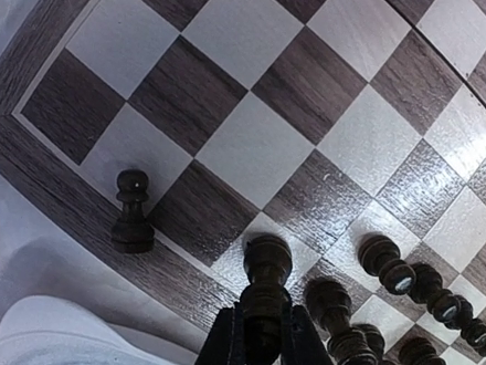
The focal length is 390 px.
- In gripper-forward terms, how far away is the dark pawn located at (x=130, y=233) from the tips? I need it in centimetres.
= 3.3
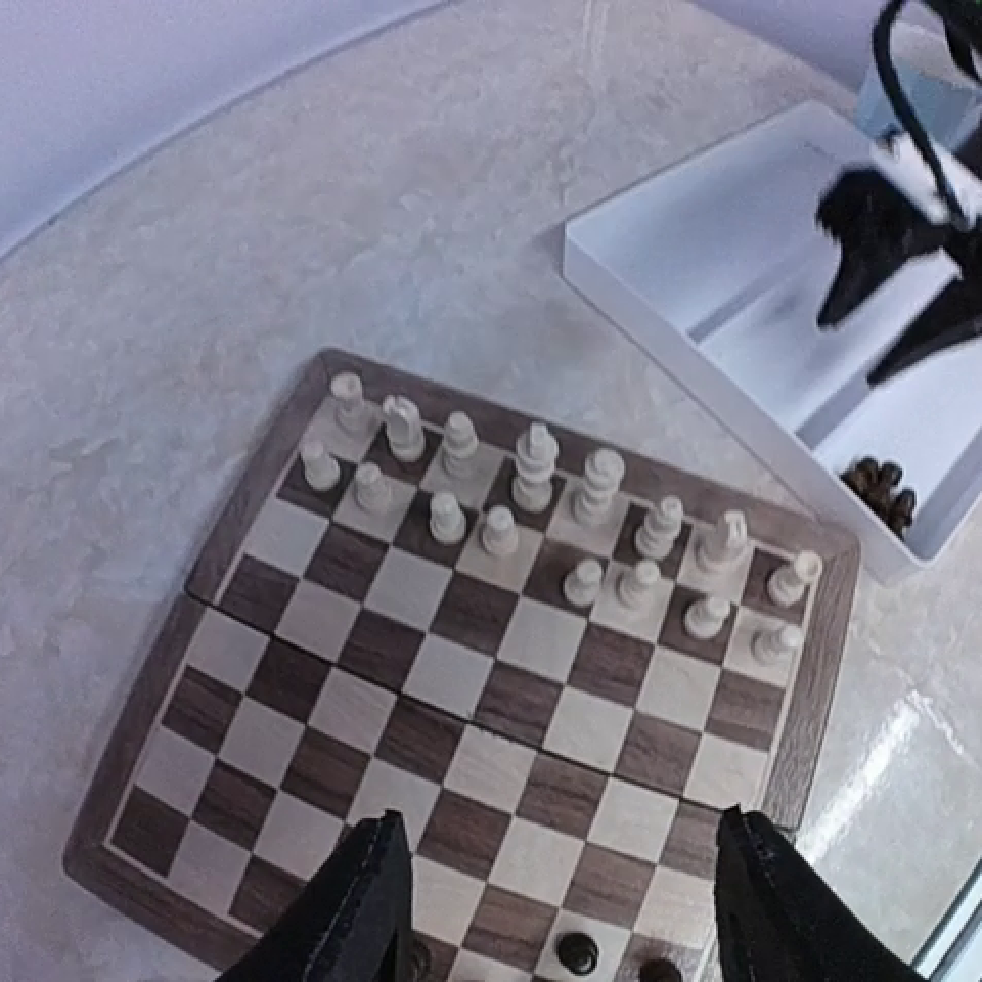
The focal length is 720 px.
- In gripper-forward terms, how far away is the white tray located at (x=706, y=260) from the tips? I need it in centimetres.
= 38.3
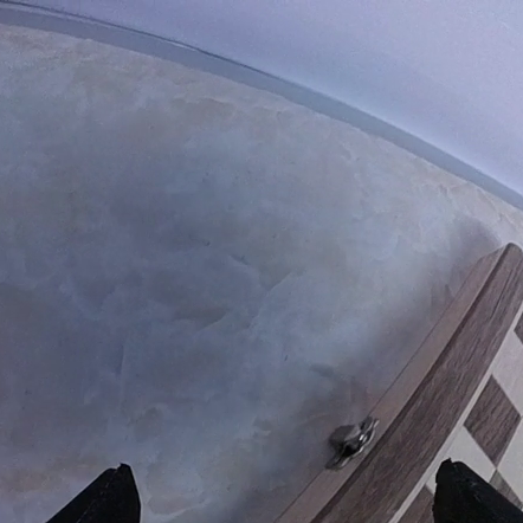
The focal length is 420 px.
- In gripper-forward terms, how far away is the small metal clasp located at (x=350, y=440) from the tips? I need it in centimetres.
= 4.3
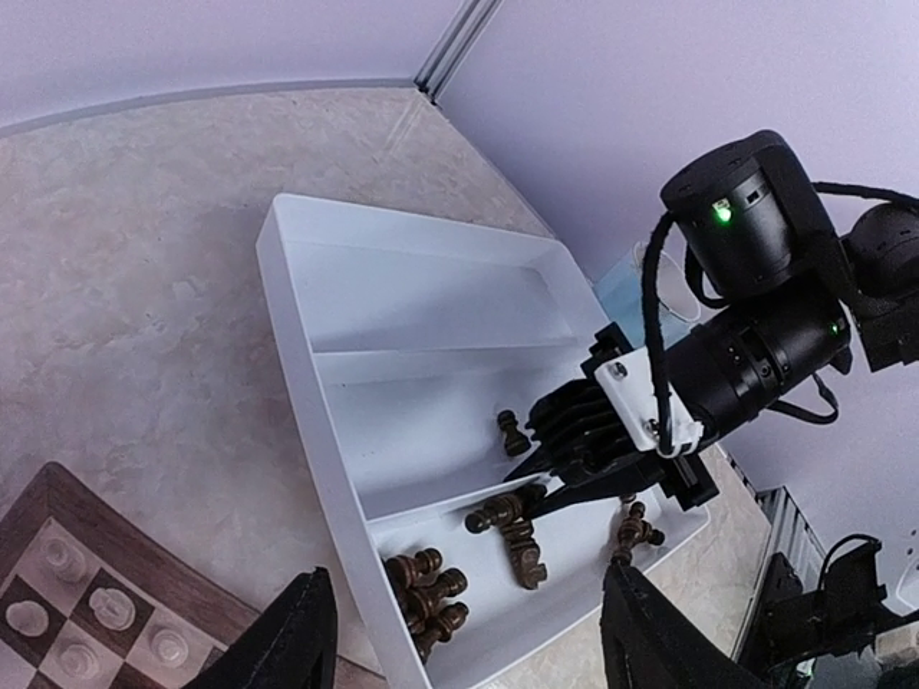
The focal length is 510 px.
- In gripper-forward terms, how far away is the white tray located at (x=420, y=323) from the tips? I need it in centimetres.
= 21.6
